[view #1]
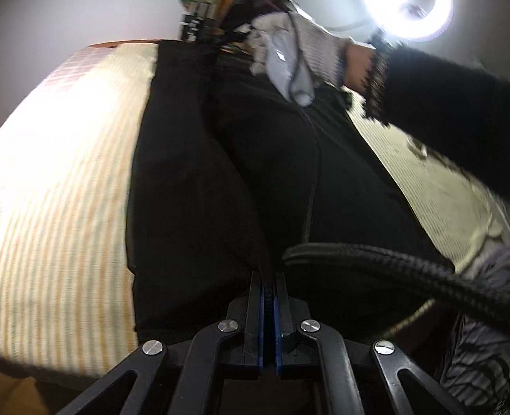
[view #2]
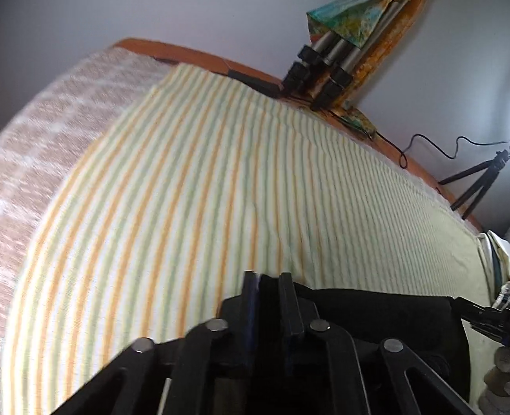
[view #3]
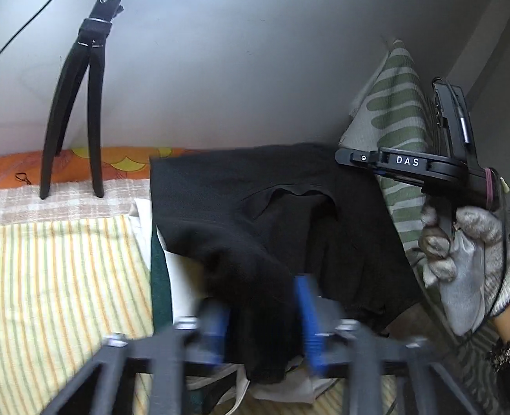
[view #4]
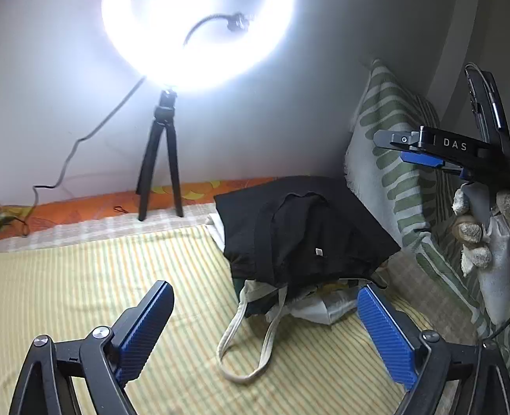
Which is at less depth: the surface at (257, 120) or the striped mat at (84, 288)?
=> The striped mat at (84, 288)
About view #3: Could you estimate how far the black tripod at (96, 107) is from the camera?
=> 17.5 centimeters
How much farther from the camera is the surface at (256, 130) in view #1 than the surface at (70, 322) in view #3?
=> 13.1 centimeters
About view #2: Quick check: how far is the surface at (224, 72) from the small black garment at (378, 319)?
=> 30.8 centimeters
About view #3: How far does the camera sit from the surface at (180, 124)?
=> 34.4 centimeters
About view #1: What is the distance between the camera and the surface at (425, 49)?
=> 52.4 centimeters
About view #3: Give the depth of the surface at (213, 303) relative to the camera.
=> 9.2 centimeters
